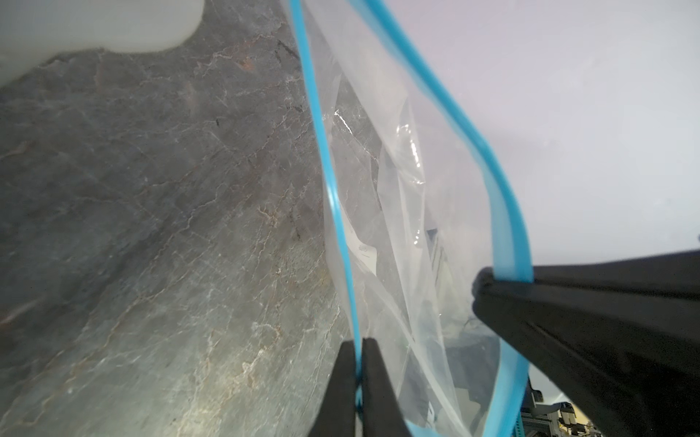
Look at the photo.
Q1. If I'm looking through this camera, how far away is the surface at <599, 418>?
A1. 8 cm

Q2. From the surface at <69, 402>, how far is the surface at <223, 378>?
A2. 7 cm

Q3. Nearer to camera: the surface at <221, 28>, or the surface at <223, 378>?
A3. the surface at <223, 378>

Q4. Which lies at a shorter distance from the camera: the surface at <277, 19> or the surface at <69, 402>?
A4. the surface at <69, 402>

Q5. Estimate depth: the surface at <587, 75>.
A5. 42 cm

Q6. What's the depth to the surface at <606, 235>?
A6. 51 cm

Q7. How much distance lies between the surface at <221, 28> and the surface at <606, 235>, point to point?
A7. 73 cm

